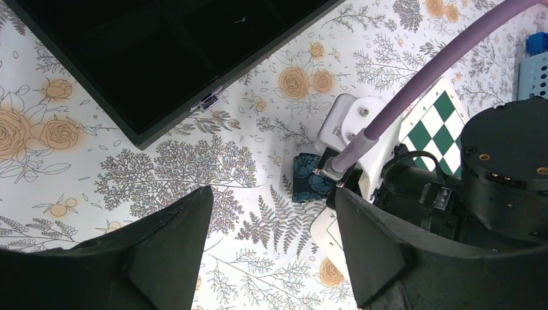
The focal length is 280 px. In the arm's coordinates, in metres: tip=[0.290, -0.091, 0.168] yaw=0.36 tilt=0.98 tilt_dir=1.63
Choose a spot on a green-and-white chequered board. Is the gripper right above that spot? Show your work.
Green-and-white chequered board: at (432, 125)
Spot straight below the gripper: (213, 181)
Error right in the image ≈ 0.332 m
Error up in the image ≈ 0.080 m
Image right, in the arm's axes = (cos(yaw), sin(yaw)) = (cos(0.36), sin(0.36)) = (0.936, 0.352)
Image up, in the arm's axes = (-sin(yaw), cos(yaw)) = (-0.352, 0.936)
Move = error right × image right + error up × image up = 0.332 × (0.936, 0.352) + 0.080 × (-0.352, 0.936) = (0.283, 0.192) m
Goal = tip + move = (0.290, -0.091) + (0.283, 0.192) = (0.573, 0.101) m
Distance to move = √(0.283² + 0.192²) = 0.342 m
Lined up (within 0.02 m)? 0.342 ≥ 0.02, so no
